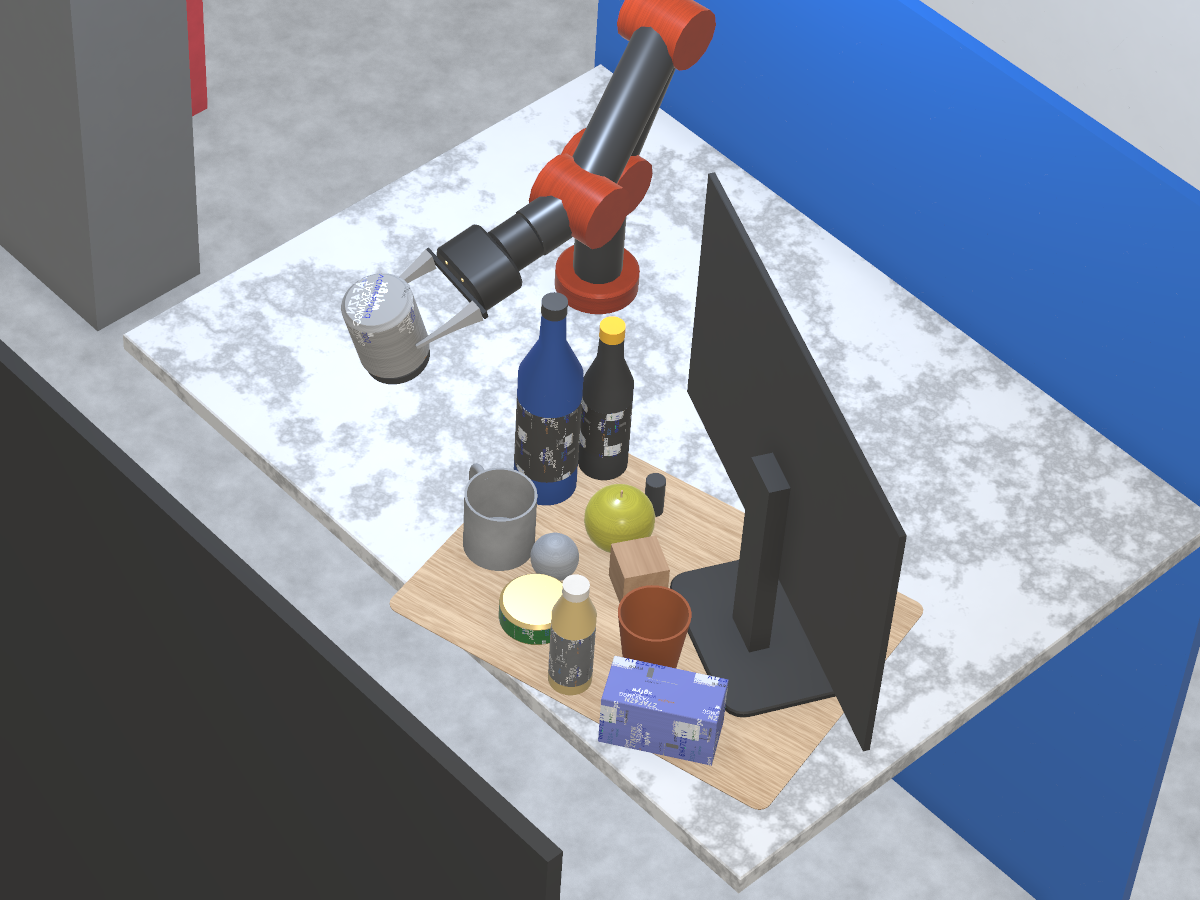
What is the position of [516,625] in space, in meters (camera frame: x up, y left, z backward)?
(-0.199, 0.095, -3.833)

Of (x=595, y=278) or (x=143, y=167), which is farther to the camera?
(x=143, y=167)

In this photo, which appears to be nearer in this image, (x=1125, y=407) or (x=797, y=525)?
(x=797, y=525)

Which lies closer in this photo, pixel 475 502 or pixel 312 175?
pixel 475 502

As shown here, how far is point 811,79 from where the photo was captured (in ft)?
13.858

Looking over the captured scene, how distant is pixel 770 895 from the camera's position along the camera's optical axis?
186.48 inches

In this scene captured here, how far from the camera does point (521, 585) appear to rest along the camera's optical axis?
12.691 feet

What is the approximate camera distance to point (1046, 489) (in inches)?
159.93

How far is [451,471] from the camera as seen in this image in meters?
4.035

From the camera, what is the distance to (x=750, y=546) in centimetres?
375.9

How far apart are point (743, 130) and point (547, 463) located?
663 millimetres

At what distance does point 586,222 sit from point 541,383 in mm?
202

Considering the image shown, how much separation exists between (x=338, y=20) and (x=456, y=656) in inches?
58.25

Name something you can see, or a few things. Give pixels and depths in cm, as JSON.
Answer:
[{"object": "monitor", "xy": [795, 500], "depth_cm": 365.6}, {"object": "bottle", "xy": [549, 407], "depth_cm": 388.0}]

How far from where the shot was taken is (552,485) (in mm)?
3978

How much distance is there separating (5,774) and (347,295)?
89.5cm

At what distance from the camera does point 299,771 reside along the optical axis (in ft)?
11.850

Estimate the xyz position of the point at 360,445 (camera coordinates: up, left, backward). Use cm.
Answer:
(0.5, 28.8, -405.6)
